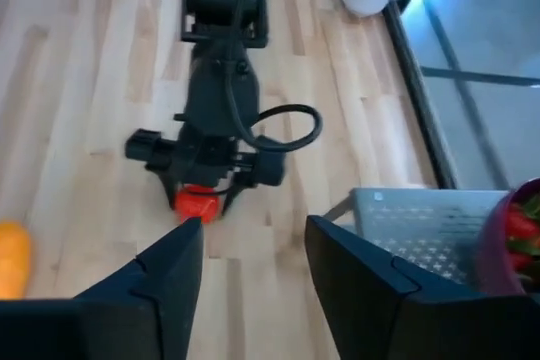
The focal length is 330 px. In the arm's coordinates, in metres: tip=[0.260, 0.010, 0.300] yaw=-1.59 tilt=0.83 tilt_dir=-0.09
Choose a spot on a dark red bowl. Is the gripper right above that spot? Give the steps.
Dark red bowl: pixel (496, 274)
Spot straight below the gripper: (219, 313)
Offset right in the image: about 0.207 m
Offset up in the image: about 0.016 m
Image right, in the arm's axes = (cos(yaw), sin(yaw)) = (cos(-1.59), sin(-1.59)) = (-0.019, -1.000)
Image up, in the arm's axes = (-sin(yaw), cos(yaw)) = (1.000, -0.019)
Move = offset right * image right + offset up * image up = 0.207 * (-0.019, -1.000) + 0.016 * (1.000, -0.019) = (0.012, -0.207) m
Target = tip + move = (0.260, 0.010) + (0.012, -0.207) = (0.272, -0.197) m
Length of the move = sqrt(0.012^2 + (-0.207)^2) = 0.207 m
Lined up (within 0.02 m)? 0.207 >= 0.02, so no
